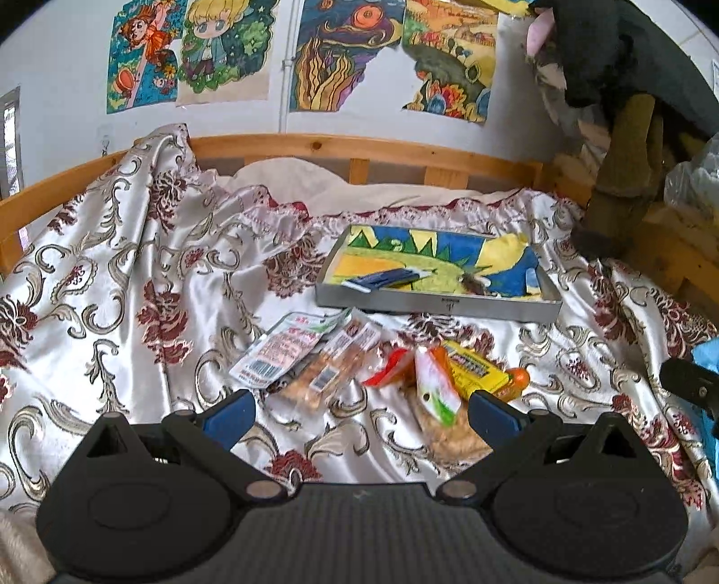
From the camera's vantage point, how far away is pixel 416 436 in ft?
0.944

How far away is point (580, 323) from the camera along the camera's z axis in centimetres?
45.2

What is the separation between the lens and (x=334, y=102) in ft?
2.341

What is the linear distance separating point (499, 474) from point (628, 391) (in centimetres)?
39.8

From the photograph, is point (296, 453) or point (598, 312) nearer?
point (296, 453)

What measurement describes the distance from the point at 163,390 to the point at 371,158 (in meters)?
0.688

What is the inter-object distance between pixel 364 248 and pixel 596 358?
1.466ft

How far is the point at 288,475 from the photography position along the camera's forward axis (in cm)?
22.9

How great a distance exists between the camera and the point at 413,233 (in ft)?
2.102

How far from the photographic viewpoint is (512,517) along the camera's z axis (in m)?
0.047

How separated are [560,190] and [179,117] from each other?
103.5 centimetres

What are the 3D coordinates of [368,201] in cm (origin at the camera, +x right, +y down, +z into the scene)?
(1.4, -24.6, 71.5)

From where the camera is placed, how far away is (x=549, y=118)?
739mm

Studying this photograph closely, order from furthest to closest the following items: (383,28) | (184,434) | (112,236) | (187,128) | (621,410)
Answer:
1. (187,128)
2. (383,28)
3. (112,236)
4. (621,410)
5. (184,434)

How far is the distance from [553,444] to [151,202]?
644mm

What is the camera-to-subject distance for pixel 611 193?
1.405ft

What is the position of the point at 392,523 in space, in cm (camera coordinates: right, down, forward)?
(0.5, 3.7, 5.0)

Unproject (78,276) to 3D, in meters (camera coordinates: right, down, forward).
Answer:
(-0.341, -0.043, 0.289)

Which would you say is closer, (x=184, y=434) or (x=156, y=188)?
(x=184, y=434)

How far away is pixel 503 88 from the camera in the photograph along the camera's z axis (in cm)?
70.1

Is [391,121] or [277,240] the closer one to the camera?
[277,240]

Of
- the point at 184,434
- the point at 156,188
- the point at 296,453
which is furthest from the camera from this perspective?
the point at 156,188

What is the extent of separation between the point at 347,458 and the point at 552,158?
3.257ft
